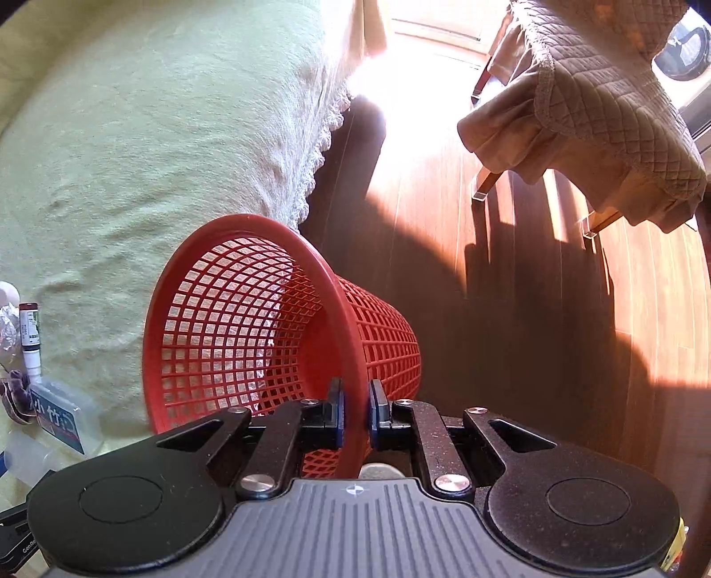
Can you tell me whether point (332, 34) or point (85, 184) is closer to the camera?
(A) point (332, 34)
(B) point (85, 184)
(B) point (85, 184)
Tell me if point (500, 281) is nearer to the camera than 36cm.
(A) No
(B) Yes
(A) No
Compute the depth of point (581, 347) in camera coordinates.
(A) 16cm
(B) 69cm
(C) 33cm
(B) 69cm
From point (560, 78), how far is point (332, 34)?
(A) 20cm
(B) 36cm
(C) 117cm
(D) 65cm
(B) 36cm
